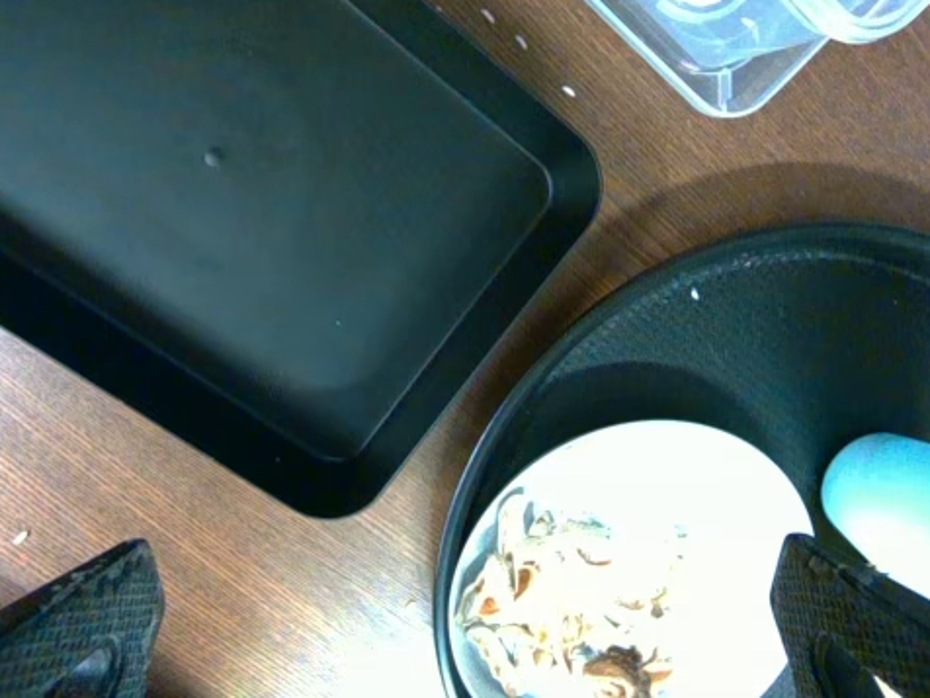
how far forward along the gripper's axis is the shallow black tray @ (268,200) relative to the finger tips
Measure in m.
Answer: approximately 0.200 m
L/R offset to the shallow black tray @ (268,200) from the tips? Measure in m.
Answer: 0.087 m to the left
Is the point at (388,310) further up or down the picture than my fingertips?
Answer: up
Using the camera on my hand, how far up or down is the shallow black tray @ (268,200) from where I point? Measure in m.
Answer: 0.010 m up
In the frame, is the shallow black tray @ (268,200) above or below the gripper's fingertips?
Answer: above
